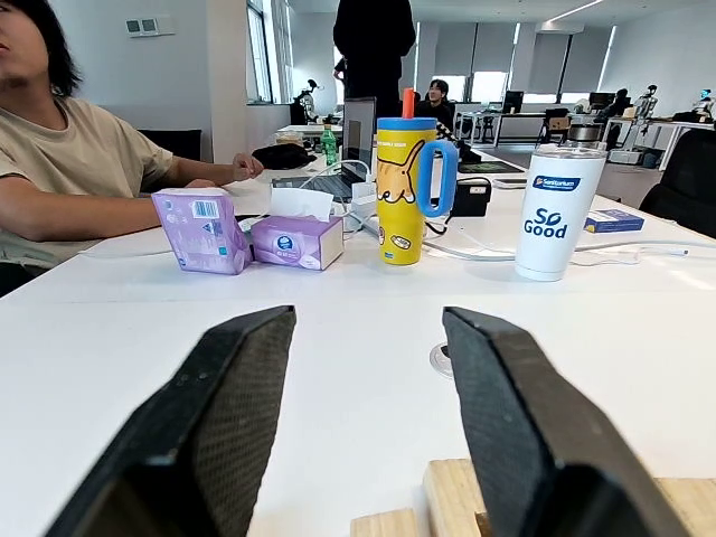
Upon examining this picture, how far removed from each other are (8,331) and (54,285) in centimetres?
10.2

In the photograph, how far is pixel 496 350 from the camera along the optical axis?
2.61 inches

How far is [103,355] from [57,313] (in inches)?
4.76

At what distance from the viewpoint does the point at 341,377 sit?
11.42 inches

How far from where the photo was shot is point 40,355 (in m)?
0.32

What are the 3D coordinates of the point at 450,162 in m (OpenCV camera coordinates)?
(0.101, -0.153, 0.401)

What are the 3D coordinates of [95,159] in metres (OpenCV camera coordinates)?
(-0.625, -0.307, 0.786)

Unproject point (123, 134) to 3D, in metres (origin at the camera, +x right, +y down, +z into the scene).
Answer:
(-0.606, -0.394, 0.852)

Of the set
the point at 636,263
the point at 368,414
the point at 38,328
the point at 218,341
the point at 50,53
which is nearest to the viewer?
the point at 218,341

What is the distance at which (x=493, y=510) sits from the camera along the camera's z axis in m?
0.07

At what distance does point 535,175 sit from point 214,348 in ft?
1.48

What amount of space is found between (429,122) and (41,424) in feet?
1.51

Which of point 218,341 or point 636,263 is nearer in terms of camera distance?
point 218,341

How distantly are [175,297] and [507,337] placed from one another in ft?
1.40

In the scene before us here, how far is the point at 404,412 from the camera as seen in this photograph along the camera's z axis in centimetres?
25.8

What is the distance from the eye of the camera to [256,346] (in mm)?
73

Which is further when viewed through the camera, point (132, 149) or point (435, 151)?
point (132, 149)

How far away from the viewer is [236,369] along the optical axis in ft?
0.21

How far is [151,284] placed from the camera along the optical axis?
1.431 feet

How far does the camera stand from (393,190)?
1.418 ft

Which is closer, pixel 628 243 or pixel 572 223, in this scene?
pixel 572 223

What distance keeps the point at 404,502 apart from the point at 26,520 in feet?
0.72

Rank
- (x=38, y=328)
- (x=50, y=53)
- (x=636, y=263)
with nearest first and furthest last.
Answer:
(x=38, y=328), (x=636, y=263), (x=50, y=53)
